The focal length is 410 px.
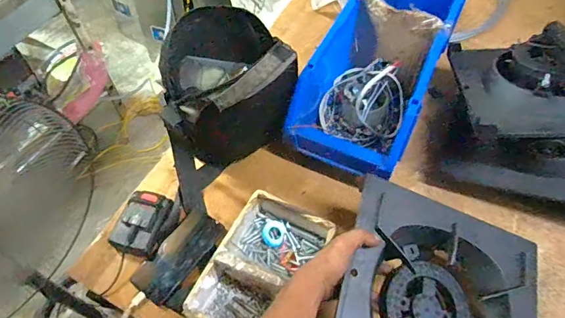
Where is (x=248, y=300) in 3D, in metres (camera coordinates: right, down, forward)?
(-0.055, 0.224, 0.648)

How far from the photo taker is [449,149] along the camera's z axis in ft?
2.424

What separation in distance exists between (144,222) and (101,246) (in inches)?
3.55

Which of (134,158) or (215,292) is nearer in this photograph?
(215,292)

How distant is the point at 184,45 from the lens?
0.674 m

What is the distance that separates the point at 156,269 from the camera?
0.694 m

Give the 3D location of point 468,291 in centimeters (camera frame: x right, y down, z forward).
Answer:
(27.2, 19.3, 59.8)

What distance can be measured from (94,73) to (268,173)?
3.810 ft

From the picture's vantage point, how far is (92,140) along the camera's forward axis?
185.9 centimetres

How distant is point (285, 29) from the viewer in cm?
100.6

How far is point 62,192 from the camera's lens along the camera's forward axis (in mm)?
1774

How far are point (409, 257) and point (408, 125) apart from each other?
0.204 m

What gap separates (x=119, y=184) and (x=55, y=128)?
14.71 inches

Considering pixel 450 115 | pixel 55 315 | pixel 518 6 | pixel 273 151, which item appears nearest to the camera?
pixel 450 115

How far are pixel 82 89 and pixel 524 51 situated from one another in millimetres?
1523

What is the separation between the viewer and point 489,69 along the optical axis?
0.717 meters

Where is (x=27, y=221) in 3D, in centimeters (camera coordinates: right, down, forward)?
(-103.1, 25.1, 165.6)

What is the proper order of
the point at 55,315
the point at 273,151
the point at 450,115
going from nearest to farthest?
the point at 450,115 < the point at 273,151 < the point at 55,315

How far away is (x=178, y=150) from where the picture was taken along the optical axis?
75.3 centimetres

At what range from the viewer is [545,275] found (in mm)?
670

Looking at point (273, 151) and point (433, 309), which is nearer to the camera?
point (433, 309)

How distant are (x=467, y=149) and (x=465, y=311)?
0.276 metres

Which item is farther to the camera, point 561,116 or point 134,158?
point 134,158
